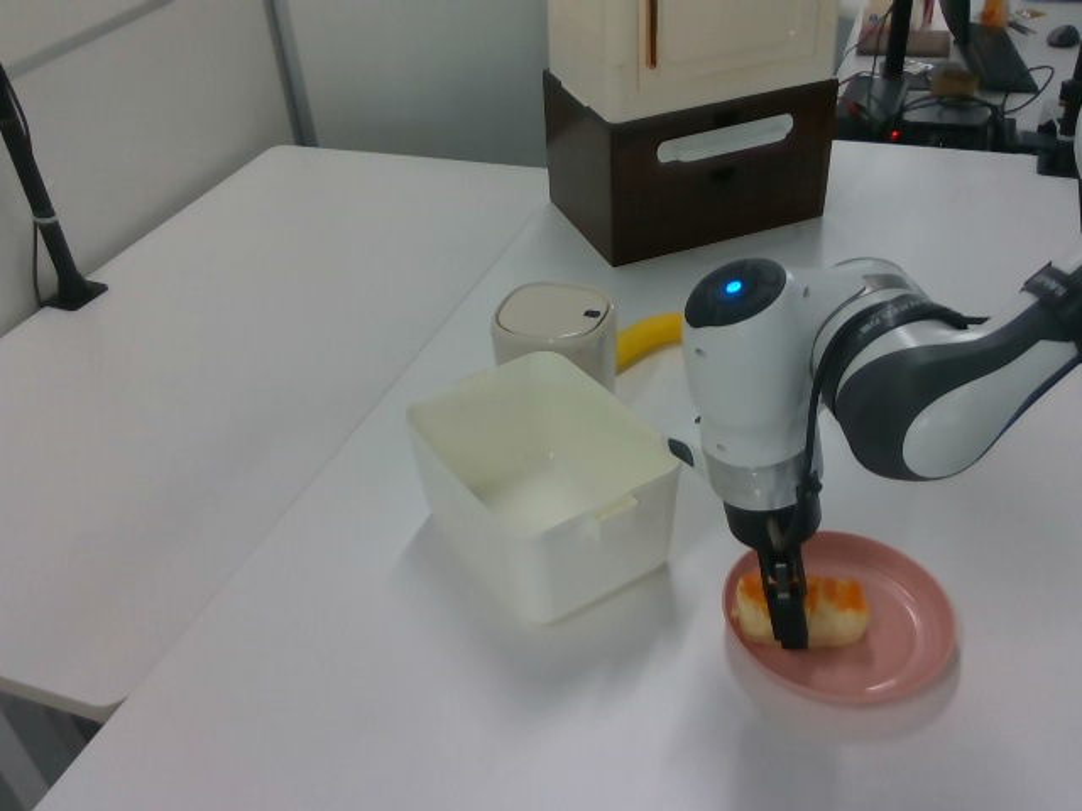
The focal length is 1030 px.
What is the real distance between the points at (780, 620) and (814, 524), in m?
0.081
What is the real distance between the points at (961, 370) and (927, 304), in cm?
7.8
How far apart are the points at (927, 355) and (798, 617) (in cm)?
26.6
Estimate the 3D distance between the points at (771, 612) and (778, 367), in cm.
22.4
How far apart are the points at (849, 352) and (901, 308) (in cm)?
4.5
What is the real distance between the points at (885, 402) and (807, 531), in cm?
19.4
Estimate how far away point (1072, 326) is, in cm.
62.0
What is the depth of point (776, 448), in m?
0.729
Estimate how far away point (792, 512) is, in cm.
77.9
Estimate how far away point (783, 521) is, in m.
0.782
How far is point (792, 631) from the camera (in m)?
0.827
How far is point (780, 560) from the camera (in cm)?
81.0
